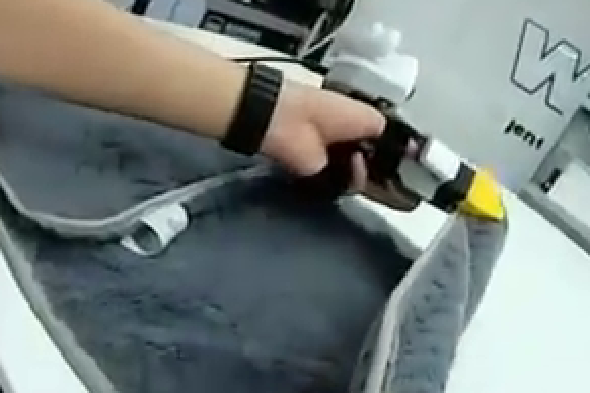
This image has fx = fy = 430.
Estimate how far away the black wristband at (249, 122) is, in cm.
29.0
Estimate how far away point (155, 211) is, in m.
0.23
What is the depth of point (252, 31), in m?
2.41
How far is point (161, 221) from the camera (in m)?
0.23
